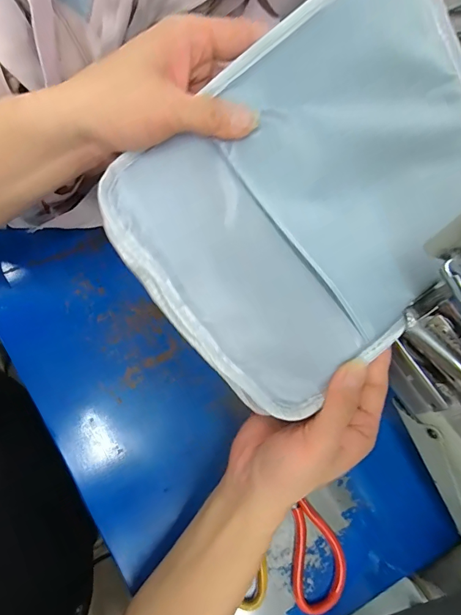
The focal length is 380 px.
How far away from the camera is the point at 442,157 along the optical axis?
0.314 m

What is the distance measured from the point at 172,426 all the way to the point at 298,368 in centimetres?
19.5

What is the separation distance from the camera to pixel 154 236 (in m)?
0.271

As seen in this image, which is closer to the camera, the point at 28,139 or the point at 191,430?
the point at 28,139

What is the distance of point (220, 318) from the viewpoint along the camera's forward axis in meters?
0.277

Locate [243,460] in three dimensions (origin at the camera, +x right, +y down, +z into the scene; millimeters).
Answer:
(9, 121, 279)

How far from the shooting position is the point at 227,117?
0.882 feet

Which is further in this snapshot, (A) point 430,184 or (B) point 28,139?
(A) point 430,184

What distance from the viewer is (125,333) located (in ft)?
1.360

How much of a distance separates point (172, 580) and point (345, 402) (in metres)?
0.189

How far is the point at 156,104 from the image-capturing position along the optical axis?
0.245 m

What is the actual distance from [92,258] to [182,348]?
0.152 metres

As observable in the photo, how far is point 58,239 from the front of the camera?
443 millimetres

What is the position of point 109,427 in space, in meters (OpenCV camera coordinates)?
(-0.137, 0.136, 0.392)

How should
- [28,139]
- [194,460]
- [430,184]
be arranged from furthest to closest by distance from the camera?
[194,460] → [430,184] → [28,139]

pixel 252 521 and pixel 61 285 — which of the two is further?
pixel 61 285

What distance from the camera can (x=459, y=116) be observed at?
33.0 centimetres

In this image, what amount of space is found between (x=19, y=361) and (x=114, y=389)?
0.384ft

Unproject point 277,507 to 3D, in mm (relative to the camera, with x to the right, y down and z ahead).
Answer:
(33, 145, 255)

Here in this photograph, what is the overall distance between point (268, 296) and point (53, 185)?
181 millimetres

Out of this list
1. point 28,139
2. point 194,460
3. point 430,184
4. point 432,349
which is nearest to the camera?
point 28,139

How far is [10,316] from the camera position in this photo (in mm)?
412

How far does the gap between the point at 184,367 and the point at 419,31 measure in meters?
0.328
